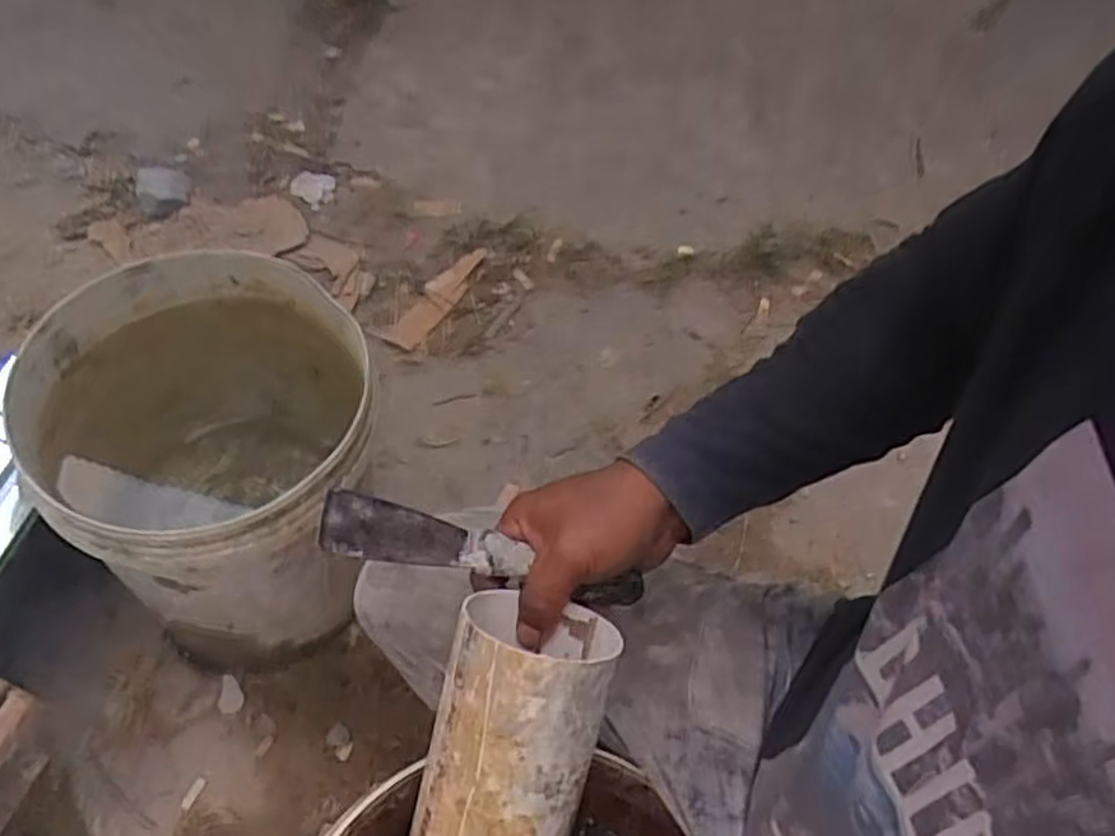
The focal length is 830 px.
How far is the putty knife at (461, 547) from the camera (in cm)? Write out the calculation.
Edges: (322, 516), (641, 597)
Actual span across the view ≈ 19.1 cm
Span in pixels = √((641 − 322)² + (597 − 516)²) = 329 px
Distance = focal length × actual span / span in pixels = 830 × 19.1 / 329 = 48.2 cm
